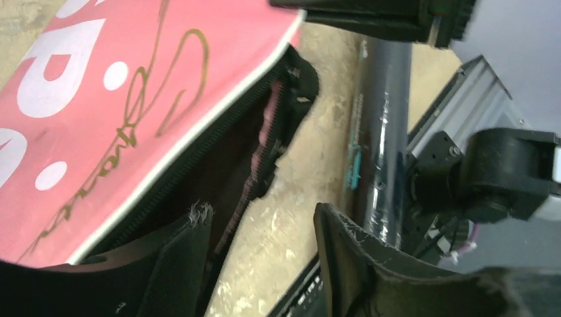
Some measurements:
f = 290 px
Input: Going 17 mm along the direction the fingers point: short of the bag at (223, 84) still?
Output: yes
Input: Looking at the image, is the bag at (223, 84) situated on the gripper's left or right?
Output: left
